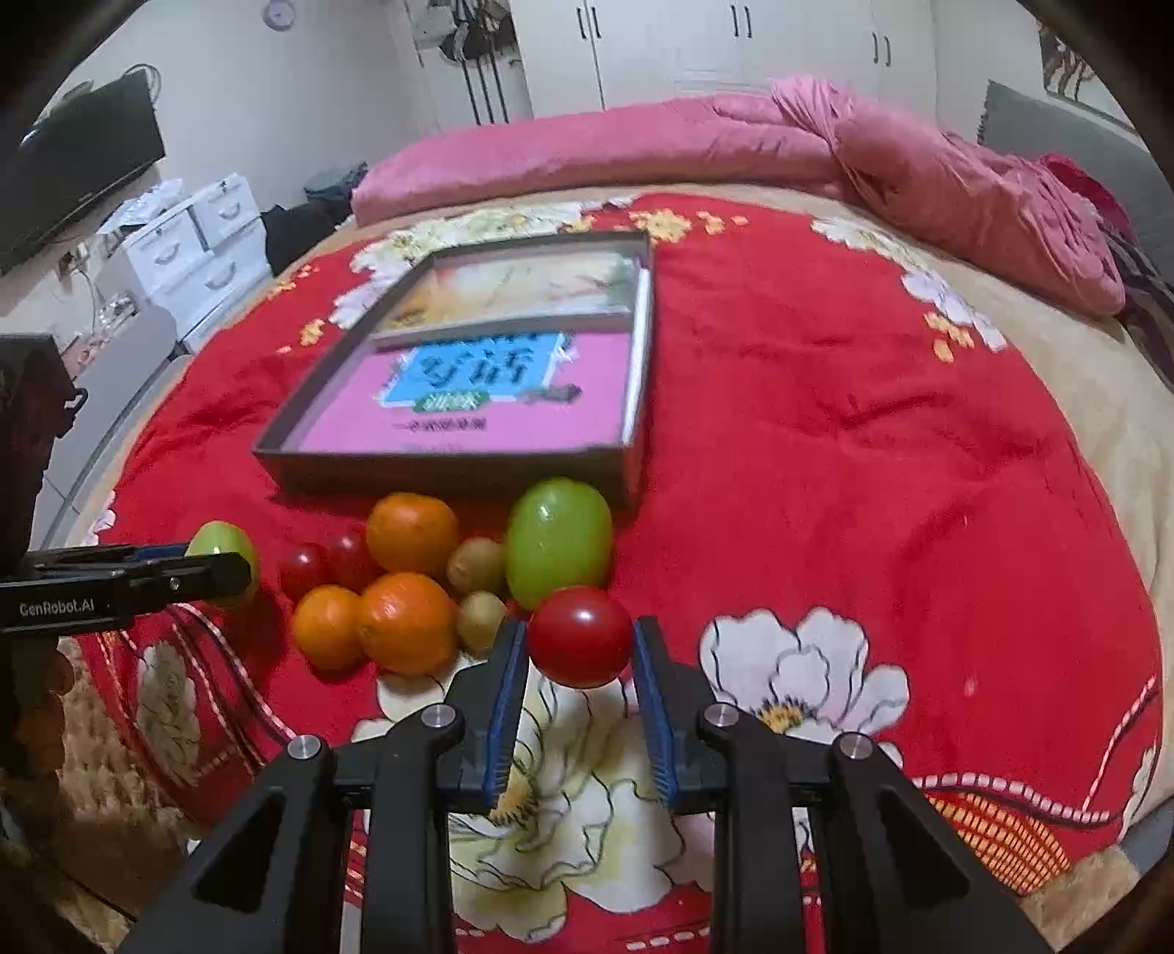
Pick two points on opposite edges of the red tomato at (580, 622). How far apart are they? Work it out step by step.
Actual size ≈ 2.8 cm
Opposite edges: (580, 586), (580, 688)
Apparent size = 688 - 586 = 102 px
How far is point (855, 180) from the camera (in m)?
0.461
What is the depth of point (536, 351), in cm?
28.6
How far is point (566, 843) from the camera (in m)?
0.122
